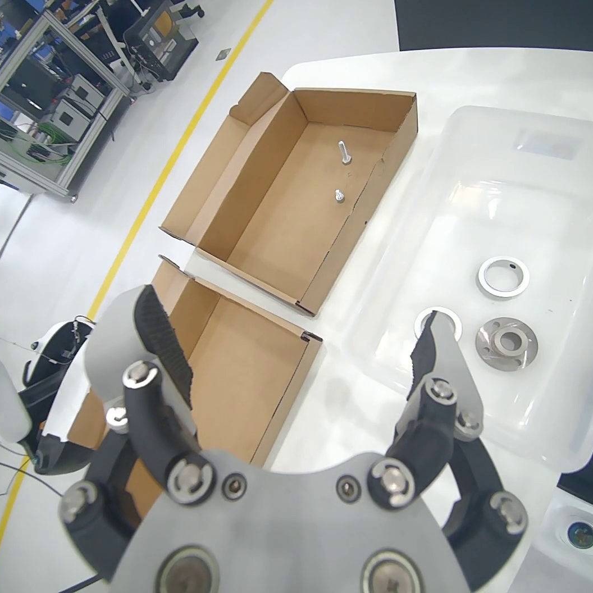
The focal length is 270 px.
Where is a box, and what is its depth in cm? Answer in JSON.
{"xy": [259, 209], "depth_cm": 48.3}
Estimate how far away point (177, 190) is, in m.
1.844
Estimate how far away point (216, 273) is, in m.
0.485
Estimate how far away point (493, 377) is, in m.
0.276
